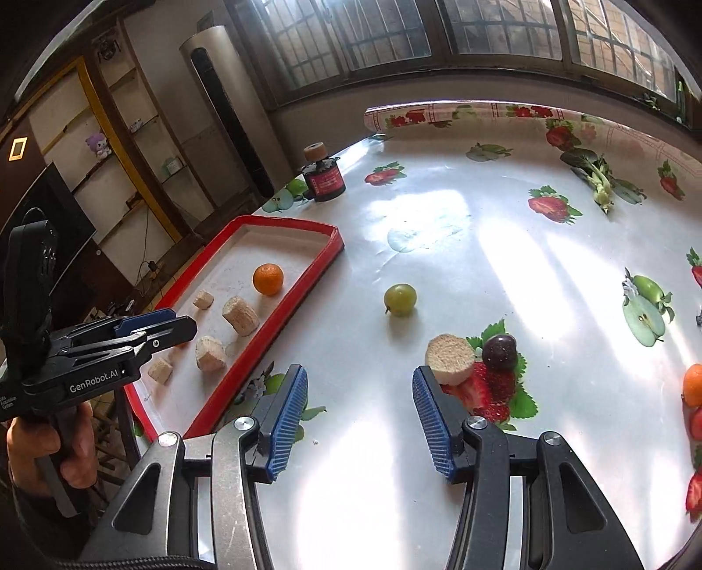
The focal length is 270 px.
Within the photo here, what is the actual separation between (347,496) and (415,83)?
1543 mm

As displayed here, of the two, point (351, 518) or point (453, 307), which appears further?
point (453, 307)

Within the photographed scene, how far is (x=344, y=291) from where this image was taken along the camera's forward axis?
27.0cm

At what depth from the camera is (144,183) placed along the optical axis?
133.3 cm

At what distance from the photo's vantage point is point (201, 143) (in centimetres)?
149.8

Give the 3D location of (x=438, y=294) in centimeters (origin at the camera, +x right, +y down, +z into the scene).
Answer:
(7.1, -0.6, 23.2)

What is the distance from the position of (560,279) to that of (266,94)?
221.3cm

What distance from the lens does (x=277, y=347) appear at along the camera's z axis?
24.9 centimetres

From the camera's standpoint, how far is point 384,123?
1.559 ft

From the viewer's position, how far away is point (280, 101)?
1.614 metres

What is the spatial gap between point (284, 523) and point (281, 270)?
0.808 feet

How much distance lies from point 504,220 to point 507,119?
0.998 feet

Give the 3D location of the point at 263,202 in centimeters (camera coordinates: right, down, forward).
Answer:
(-74.7, -78.5, 194.5)

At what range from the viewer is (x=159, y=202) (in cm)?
148.5

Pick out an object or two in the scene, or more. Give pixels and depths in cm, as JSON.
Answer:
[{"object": "grape", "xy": [400, 299], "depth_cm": 21.7}, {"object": "chunk", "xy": [449, 364], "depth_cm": 16.1}, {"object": "dark cherry", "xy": [499, 350], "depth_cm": 16.0}]

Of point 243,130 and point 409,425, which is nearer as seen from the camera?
point 409,425

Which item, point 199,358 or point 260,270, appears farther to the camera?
point 260,270

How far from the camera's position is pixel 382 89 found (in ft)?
3.758
